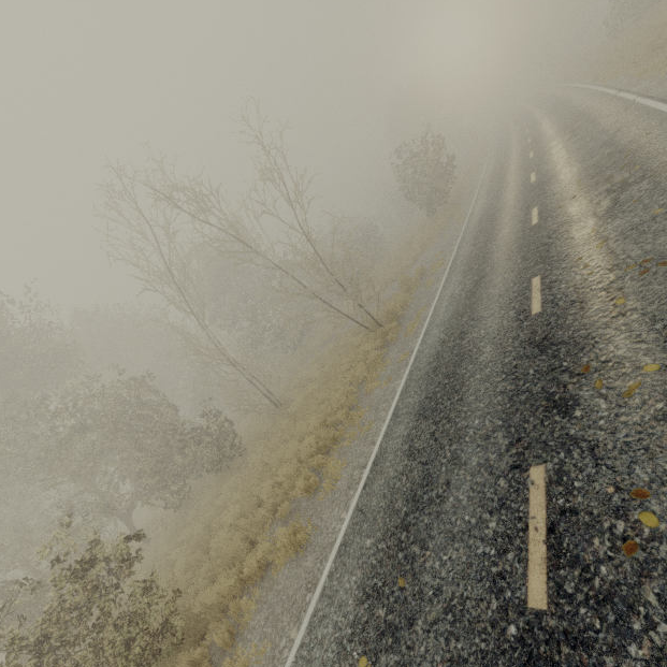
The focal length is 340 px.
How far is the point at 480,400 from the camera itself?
5870 mm

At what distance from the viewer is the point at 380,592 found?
4469 mm

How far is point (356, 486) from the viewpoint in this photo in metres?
7.24

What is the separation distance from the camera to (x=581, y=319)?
5496 millimetres

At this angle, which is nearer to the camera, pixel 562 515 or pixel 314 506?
pixel 562 515

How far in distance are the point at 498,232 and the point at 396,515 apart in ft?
34.5

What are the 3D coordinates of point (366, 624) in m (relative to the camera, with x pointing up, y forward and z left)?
(-3.64, 4.26, -0.42)

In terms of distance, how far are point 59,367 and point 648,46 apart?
31.7 m

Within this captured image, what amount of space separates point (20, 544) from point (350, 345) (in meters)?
16.4

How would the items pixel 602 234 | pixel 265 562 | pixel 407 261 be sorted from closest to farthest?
pixel 602 234
pixel 265 562
pixel 407 261

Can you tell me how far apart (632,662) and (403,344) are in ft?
31.3

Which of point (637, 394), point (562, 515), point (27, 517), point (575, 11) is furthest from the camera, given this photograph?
point (575, 11)

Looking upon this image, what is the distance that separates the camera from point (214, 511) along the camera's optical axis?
12743mm

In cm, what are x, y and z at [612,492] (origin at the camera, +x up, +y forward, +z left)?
(-153, 330, -269)

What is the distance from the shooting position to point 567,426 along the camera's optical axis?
4207 mm

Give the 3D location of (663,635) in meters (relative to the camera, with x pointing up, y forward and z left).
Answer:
(-2.11, 2.39, -2.31)

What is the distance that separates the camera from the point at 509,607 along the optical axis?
10.5 feet

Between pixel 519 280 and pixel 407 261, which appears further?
pixel 407 261

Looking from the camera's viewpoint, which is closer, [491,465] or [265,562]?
[491,465]

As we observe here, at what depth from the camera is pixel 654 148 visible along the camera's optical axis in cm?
822

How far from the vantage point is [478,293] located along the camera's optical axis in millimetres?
9444

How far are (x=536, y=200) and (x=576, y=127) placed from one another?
7045mm
